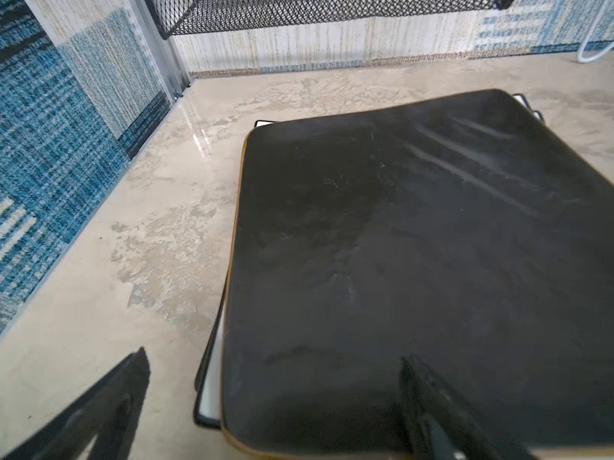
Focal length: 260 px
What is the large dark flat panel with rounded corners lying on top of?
A white object with black edges
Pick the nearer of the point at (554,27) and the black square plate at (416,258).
the black square plate at (416,258)
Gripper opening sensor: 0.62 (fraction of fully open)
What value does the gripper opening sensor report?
The gripper opening sensor reports 0.62 of fully open.
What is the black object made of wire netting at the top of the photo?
It looks like part of a black mesh basket or tray.
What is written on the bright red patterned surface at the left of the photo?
The patterned surface at the left is blue and white, not red, and no writing can be seen on it.
